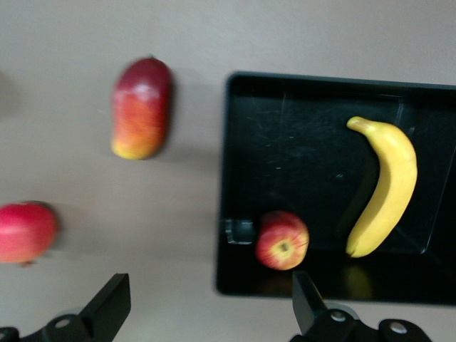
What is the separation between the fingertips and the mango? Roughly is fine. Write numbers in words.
twenty-one centimetres
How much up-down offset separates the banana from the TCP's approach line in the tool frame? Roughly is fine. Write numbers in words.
up three centimetres
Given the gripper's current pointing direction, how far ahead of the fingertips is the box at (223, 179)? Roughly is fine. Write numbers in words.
thirteen centimetres
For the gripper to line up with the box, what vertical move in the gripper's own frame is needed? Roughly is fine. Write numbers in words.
up five centimetres
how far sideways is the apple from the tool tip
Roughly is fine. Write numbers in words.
right seven centimetres
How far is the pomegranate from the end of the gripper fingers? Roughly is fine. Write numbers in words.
thirty centimetres
